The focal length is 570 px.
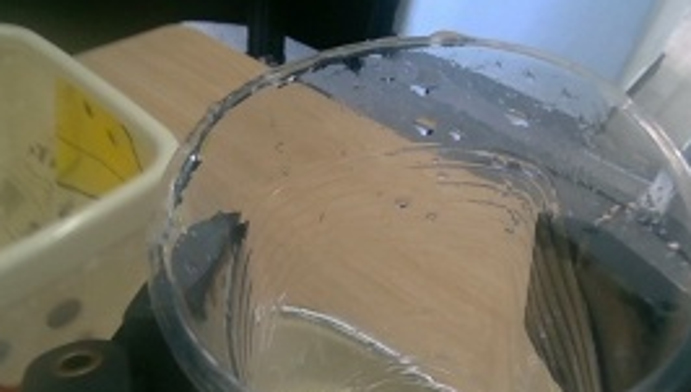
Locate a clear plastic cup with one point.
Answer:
[440, 263]

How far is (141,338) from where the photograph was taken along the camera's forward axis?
0.249 ft

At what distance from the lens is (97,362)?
2.70 inches

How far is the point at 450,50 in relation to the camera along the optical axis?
4.57 inches

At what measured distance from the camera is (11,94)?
0.927 ft

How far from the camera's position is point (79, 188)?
0.28 m

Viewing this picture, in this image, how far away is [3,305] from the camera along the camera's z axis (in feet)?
0.56
